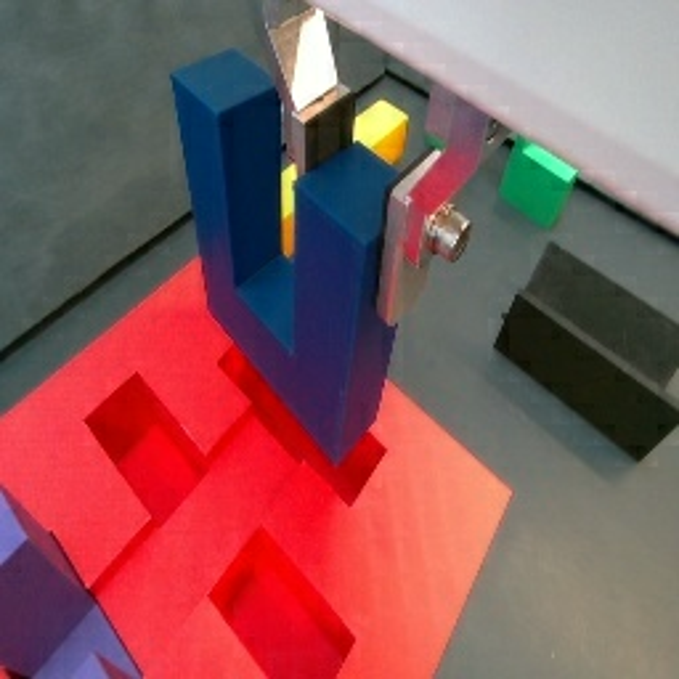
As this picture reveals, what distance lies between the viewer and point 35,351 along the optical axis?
1.017ft

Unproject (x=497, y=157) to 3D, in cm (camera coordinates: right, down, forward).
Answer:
(19.5, -16.3, 48.5)

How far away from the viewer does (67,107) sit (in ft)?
1.073

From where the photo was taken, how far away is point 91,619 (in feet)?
0.619

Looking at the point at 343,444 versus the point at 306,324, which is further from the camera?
the point at 343,444

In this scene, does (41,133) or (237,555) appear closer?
(237,555)

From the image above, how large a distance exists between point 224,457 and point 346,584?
0.279ft

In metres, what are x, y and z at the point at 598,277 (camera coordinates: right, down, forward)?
(0.222, -0.041, 0.342)

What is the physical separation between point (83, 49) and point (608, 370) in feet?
1.444

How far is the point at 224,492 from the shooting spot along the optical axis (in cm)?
22.2

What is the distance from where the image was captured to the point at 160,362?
24.8 centimetres

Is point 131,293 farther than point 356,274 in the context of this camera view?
Yes

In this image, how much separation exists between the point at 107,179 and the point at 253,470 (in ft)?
0.792

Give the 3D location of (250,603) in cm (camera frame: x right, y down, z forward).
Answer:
(-4.5, 10.9, 23.0)

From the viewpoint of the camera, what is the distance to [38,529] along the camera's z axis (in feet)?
0.562

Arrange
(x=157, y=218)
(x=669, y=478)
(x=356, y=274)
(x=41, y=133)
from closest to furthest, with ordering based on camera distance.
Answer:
(x=356, y=274), (x=669, y=478), (x=41, y=133), (x=157, y=218)

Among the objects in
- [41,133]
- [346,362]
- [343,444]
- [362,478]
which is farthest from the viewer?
[41,133]

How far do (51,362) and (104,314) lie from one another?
46 millimetres

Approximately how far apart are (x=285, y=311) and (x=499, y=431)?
0.193 metres

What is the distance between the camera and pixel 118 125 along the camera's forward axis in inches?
13.76

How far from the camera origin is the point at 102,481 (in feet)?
0.691

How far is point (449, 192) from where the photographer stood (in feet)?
0.352

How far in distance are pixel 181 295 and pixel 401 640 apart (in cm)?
20.1
